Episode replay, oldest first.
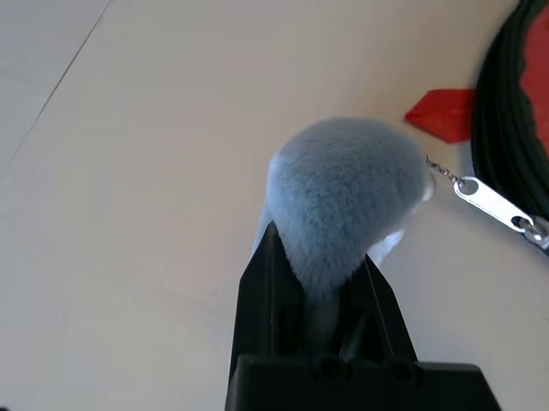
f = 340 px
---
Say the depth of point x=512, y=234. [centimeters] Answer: Approximately 12.6 cm
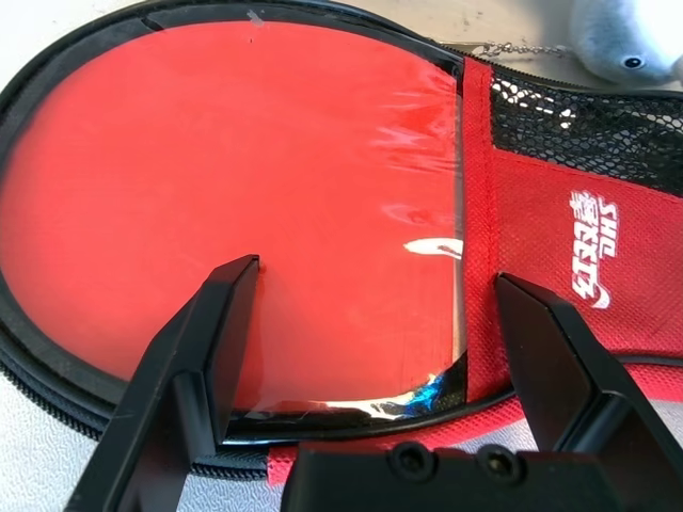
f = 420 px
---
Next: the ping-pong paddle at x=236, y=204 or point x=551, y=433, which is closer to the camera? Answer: Point x=551, y=433
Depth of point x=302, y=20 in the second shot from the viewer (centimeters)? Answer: Approximately 16.1 cm
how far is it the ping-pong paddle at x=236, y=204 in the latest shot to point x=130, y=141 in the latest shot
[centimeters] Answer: Approximately 4.1 cm
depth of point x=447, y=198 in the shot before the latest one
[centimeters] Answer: Approximately 13.9 cm
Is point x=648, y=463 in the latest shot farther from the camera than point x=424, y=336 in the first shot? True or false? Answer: False
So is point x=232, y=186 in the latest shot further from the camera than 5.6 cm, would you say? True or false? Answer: True
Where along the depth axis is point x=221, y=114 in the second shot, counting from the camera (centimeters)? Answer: Approximately 13.8 cm
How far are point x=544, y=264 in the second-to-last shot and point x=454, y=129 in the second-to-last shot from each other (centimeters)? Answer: Approximately 6.1 cm
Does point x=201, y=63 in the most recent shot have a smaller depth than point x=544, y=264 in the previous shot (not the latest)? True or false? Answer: False
